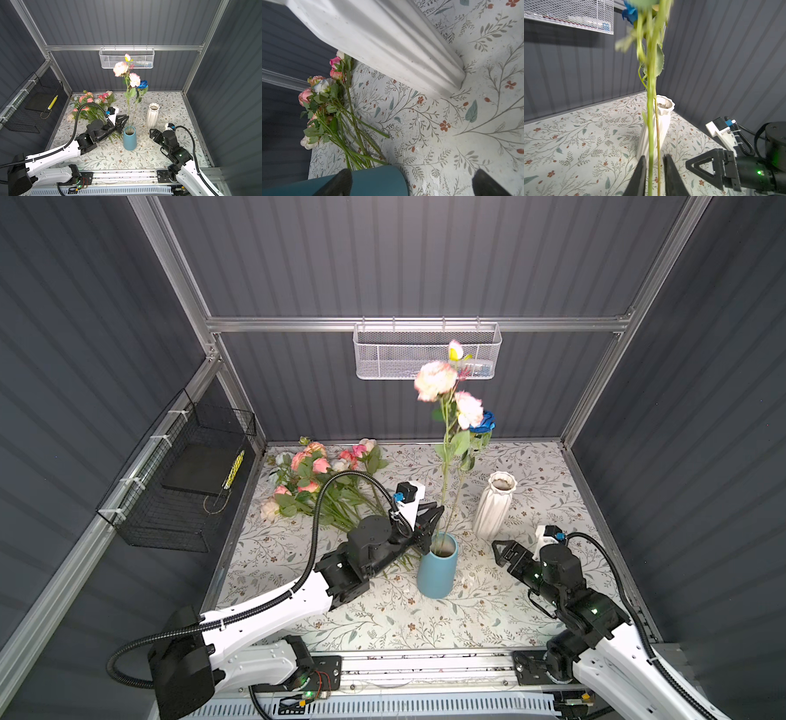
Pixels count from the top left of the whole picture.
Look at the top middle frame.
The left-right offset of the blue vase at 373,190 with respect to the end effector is 56 mm left.
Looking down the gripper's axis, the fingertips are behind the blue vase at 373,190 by 58 mm.
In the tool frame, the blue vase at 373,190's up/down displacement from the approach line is 112 mm down.
